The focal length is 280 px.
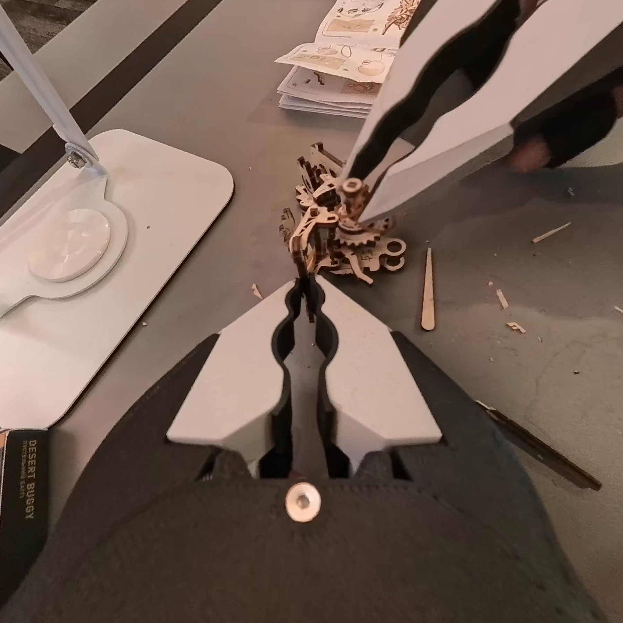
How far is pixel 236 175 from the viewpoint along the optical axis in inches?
8.73

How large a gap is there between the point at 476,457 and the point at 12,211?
0.36m

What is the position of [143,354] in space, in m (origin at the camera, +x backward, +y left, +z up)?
(-0.177, 0.108, -0.028)

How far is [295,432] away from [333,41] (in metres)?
0.34

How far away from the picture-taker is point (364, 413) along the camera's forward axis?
6.9 cm

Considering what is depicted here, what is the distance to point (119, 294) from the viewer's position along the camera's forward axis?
191 mm

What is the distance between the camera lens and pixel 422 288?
0.562ft

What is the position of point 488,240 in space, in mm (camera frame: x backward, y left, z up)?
(-177, -111, 45)

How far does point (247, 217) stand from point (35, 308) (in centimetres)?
16.4

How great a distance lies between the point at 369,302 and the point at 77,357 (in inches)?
7.50

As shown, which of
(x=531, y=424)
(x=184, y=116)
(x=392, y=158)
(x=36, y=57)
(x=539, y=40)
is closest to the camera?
(x=539, y=40)

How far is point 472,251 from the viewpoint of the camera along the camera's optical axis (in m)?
0.18

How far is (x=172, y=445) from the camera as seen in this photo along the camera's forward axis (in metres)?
0.06

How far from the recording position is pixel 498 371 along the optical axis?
0.494 feet

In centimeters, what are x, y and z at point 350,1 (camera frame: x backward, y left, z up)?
(-27.8, -4.0, 31.2)

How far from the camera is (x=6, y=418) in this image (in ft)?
0.55

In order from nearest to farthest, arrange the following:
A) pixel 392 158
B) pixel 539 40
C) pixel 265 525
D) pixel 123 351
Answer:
pixel 265 525
pixel 539 40
pixel 123 351
pixel 392 158

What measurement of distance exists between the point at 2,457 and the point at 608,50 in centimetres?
29.2

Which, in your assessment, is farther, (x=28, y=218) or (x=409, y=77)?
(x=28, y=218)

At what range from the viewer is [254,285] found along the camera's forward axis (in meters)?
0.18

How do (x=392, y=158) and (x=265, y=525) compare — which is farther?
(x=392, y=158)

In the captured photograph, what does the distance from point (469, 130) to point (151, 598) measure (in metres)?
0.15

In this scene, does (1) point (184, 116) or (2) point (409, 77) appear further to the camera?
(1) point (184, 116)
